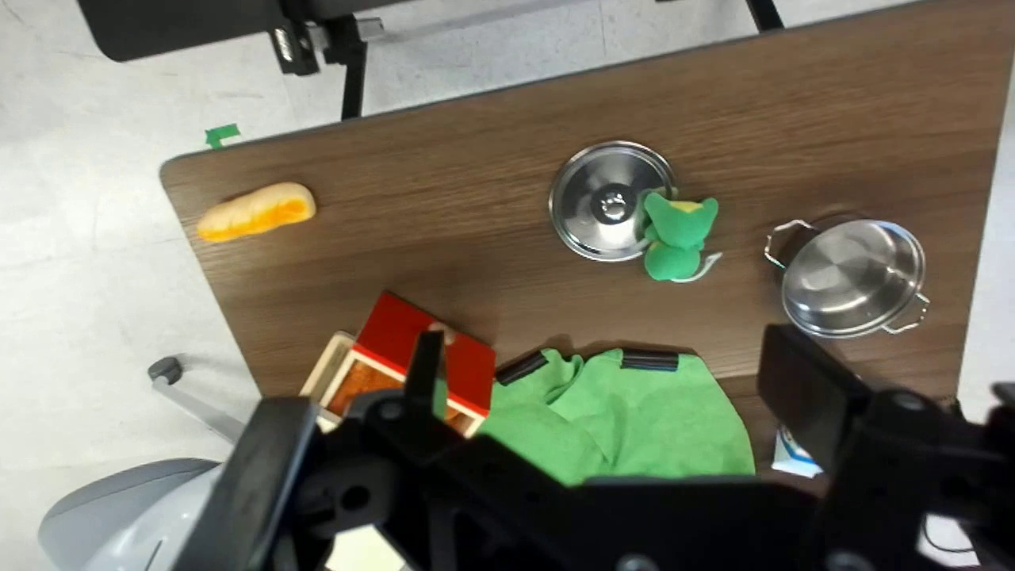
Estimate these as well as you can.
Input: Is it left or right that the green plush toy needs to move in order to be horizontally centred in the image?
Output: Left
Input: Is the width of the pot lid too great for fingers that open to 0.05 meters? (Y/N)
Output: Y
